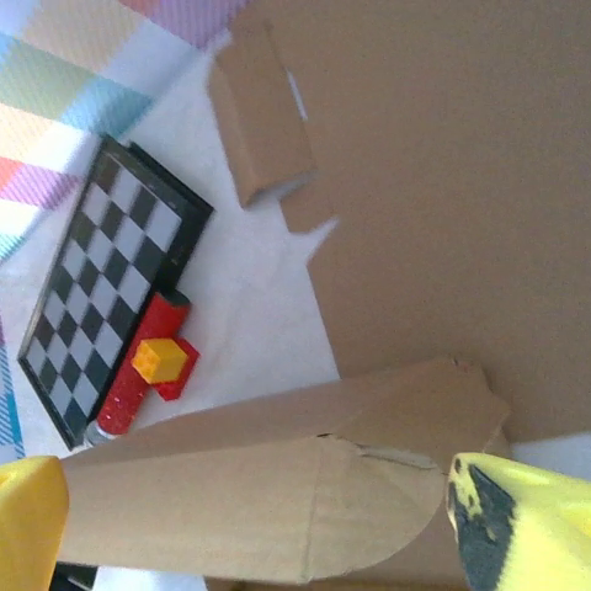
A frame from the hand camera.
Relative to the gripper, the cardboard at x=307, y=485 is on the right.
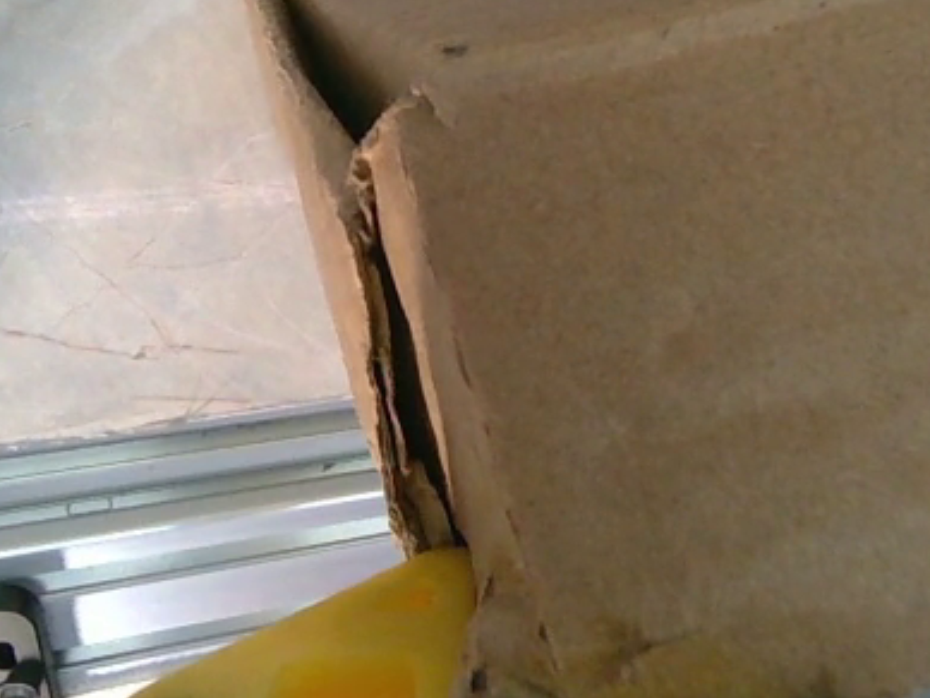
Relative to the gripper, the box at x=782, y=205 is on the right.
